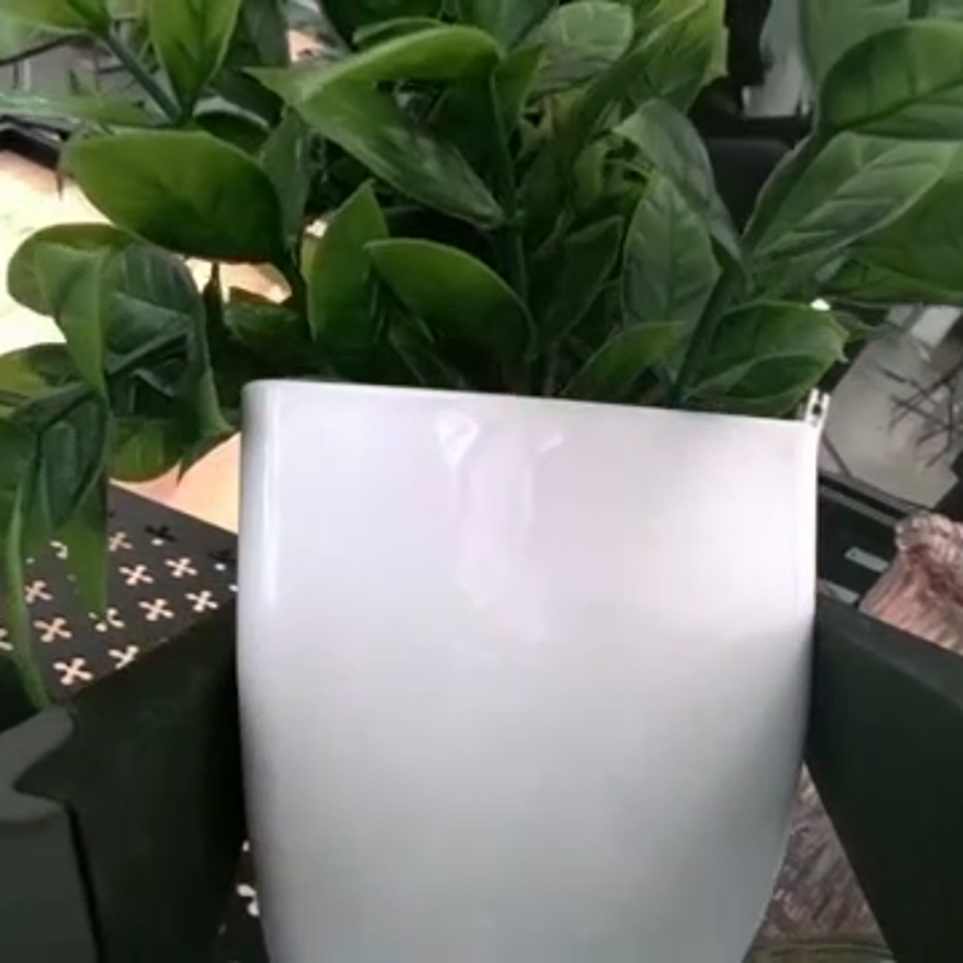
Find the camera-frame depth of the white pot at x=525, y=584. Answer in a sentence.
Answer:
I'd say 76 mm.
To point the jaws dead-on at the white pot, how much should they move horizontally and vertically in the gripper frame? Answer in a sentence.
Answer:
The move is 4 mm to the left and 22 mm up.
